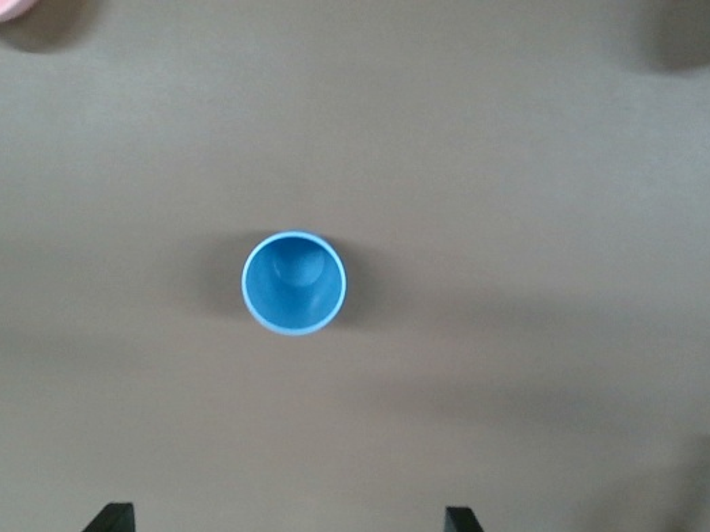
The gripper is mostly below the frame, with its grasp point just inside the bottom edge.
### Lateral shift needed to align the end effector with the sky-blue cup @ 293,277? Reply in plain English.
Compared with the fingertips, the sky-blue cup @ 293,277 sits off to the side by 2.0 cm left.

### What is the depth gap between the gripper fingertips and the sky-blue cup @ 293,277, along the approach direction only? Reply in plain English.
In the gripper's forward direction, the gap from the tips to the sky-blue cup @ 293,277 measures 35.0 cm.

